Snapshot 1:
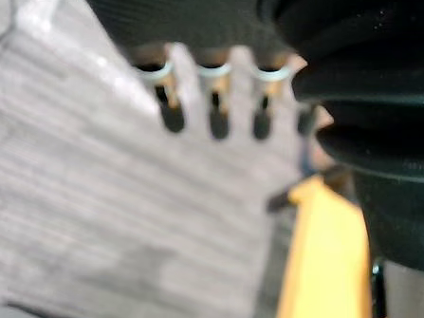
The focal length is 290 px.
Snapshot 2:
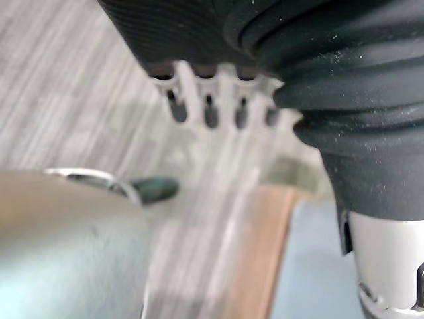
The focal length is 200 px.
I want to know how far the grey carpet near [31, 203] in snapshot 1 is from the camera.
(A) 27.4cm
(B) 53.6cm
(B)
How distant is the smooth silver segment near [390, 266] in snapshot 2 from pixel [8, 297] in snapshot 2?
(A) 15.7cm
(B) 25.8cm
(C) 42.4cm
(A)
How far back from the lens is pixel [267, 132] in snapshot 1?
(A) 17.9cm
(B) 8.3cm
(A)
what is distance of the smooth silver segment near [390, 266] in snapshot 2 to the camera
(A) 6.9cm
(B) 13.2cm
(A)
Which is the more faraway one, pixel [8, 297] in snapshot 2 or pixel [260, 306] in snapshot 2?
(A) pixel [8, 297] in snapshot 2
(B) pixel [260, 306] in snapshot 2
(B)
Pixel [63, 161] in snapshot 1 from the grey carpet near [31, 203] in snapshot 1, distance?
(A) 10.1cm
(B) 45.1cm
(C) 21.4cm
(A)
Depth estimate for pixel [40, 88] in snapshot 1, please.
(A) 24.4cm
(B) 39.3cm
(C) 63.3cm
(C)
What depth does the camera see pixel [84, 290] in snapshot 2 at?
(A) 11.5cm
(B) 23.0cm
(A)
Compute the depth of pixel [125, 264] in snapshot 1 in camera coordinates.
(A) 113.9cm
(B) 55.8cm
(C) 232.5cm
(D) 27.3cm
(B)
